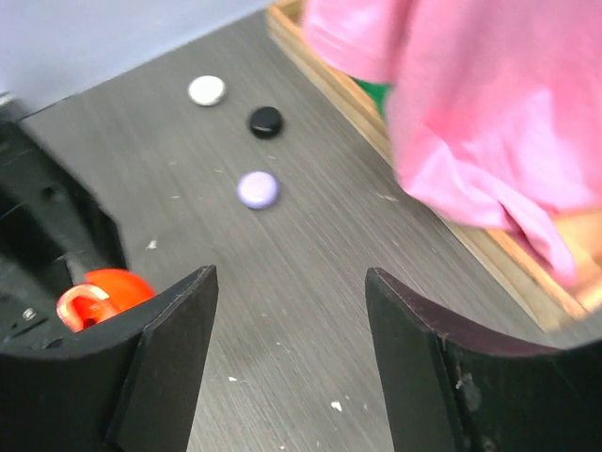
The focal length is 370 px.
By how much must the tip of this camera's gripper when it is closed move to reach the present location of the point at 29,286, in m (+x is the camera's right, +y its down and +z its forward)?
(-0.131, 0.010, 0.033)

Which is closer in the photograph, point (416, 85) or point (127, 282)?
point (127, 282)

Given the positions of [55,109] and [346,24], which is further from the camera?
[55,109]

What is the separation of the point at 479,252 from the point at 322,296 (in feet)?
0.57

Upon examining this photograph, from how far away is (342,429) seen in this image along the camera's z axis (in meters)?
0.34

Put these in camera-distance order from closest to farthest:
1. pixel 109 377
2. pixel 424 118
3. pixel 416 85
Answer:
1. pixel 109 377
2. pixel 416 85
3. pixel 424 118

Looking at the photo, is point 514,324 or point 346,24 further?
point 514,324

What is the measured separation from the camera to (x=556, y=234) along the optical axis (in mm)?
351

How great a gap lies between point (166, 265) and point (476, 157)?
0.37 m

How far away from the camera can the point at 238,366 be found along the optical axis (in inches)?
14.82

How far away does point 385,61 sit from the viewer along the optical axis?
0.853 feet

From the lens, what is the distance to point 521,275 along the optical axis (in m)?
0.35

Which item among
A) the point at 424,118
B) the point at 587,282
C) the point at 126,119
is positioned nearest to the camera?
the point at 424,118

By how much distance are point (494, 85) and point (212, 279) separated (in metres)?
0.32

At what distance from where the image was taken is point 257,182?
451 mm

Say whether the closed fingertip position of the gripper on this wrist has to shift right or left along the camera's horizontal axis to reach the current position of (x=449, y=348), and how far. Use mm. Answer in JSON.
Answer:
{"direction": "right", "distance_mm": 32}

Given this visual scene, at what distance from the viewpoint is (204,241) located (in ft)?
1.46

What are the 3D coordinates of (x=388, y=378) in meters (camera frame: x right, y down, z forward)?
(0.029, 0.046, 0.115)

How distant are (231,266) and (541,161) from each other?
0.35 metres

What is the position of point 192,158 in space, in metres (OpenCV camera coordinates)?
(-0.141, -0.097, 0.501)

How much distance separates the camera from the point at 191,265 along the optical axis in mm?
432

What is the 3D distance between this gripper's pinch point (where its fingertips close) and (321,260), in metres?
0.27

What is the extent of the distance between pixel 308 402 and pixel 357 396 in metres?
0.05

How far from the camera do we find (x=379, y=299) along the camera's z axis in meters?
0.13

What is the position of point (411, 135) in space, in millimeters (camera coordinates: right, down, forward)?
(97, -80, 310)

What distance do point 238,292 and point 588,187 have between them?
1.279 feet

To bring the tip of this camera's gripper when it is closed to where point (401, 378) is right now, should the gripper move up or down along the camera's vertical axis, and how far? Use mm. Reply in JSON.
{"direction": "down", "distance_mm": 23}
